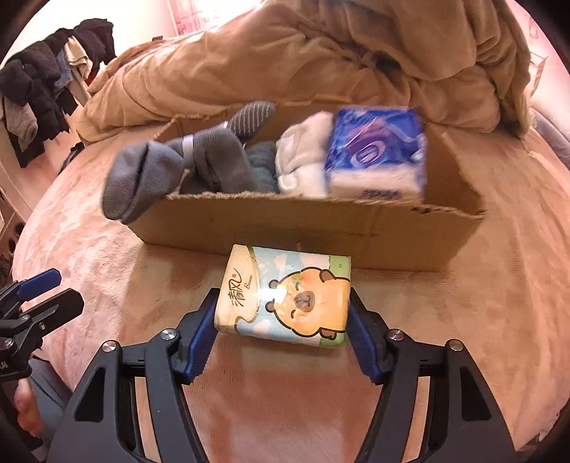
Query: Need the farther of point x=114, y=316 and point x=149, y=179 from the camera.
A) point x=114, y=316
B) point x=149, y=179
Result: A) point x=114, y=316
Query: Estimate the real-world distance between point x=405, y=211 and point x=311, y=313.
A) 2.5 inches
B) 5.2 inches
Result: A) 2.5 inches
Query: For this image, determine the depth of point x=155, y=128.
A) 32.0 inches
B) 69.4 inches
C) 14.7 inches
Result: C) 14.7 inches
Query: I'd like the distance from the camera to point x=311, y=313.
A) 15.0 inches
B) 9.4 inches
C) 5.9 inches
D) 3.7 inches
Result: D) 3.7 inches
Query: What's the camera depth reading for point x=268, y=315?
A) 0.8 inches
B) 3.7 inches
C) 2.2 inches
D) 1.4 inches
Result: B) 3.7 inches
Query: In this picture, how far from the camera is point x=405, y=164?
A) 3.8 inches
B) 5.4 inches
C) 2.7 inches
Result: A) 3.8 inches
